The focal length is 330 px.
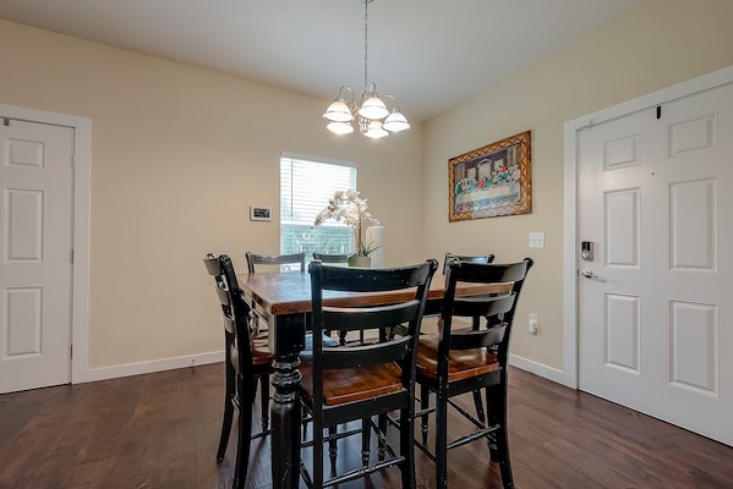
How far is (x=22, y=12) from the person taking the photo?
2332mm

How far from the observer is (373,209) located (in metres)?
3.88

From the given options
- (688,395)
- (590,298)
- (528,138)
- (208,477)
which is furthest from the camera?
(528,138)

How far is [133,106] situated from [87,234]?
1.10m

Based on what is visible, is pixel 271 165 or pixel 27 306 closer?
pixel 27 306

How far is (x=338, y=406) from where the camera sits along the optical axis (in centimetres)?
111

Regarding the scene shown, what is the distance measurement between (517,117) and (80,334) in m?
4.03

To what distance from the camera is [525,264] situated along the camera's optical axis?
131 cm

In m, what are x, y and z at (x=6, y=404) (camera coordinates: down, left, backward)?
(1.05, 2.36, -2.23)

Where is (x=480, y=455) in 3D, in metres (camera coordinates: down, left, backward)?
(1.07, -0.58, -1.69)

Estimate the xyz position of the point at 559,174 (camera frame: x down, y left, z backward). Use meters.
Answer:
(-0.56, -1.55, -2.66)

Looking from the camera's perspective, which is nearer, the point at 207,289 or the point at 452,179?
the point at 207,289

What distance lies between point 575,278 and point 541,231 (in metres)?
0.47

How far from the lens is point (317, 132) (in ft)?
11.6

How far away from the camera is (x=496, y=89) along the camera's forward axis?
10.5ft

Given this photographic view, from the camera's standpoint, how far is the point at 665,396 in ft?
6.64

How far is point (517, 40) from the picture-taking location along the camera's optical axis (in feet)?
8.37

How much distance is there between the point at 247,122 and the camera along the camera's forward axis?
322cm

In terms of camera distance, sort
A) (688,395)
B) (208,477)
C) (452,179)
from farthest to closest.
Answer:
(452,179) → (688,395) → (208,477)

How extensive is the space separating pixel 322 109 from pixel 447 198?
5.53 feet

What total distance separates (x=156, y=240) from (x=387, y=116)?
2.21m

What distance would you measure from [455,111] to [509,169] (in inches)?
41.9

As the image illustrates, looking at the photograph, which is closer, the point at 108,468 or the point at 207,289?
the point at 108,468
